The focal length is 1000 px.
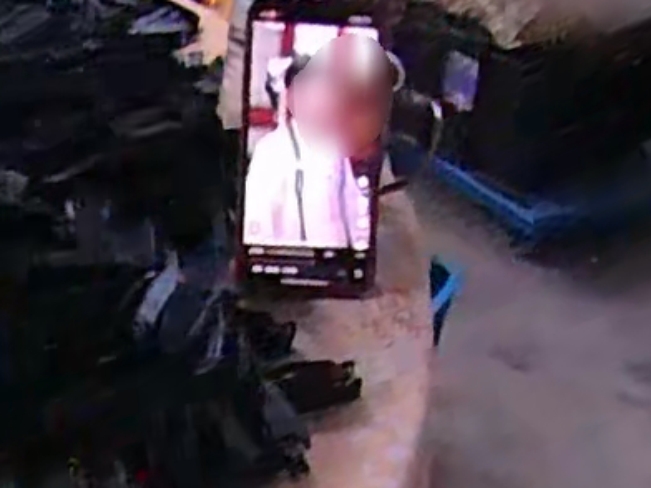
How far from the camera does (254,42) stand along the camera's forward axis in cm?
52.5

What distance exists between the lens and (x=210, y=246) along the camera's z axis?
1.669 ft

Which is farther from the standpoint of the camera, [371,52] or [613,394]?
[613,394]

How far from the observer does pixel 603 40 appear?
156.8 cm

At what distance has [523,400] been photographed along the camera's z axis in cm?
163.8

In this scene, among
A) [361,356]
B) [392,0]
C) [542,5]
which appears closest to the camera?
[361,356]

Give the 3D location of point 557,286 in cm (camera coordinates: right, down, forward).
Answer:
(36.5, 6.7, 161.2)

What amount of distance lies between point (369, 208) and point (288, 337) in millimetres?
90

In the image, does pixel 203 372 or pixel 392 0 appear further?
pixel 392 0

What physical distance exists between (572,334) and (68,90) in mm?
1191

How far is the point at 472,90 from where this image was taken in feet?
5.425

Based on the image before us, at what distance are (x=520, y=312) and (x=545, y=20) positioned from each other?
1.507ft

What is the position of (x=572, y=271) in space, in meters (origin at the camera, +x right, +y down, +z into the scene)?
(0.381, 0.043, 1.585)

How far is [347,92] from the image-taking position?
53.0 centimetres

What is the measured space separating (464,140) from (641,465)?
1.950ft

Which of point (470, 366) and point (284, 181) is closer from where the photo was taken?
point (284, 181)

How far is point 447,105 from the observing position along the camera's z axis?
5.594 ft

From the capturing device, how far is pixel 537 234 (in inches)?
63.53

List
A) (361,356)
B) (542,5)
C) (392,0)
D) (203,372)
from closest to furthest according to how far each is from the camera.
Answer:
1. (203,372)
2. (361,356)
3. (542,5)
4. (392,0)

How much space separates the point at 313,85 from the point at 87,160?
12.4 centimetres

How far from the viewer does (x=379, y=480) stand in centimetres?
43.1

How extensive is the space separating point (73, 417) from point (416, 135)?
1443mm

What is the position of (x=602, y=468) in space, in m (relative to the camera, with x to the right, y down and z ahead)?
(0.430, 0.351, 1.591)
